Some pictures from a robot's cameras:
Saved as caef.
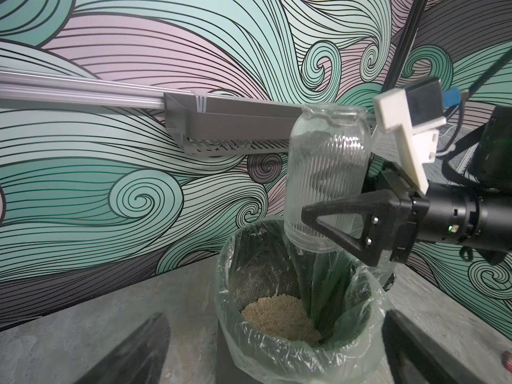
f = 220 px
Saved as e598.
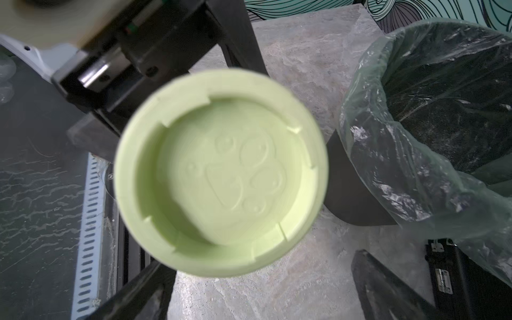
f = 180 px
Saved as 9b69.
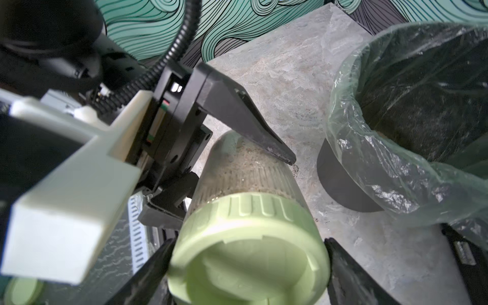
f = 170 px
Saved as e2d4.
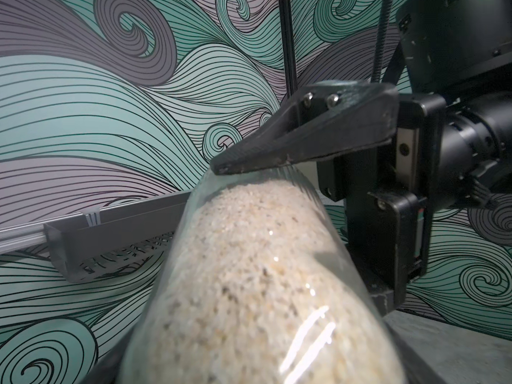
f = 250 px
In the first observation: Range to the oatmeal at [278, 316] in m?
0.415
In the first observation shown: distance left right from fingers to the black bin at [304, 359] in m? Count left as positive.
-0.026
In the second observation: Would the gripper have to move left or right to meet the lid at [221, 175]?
left
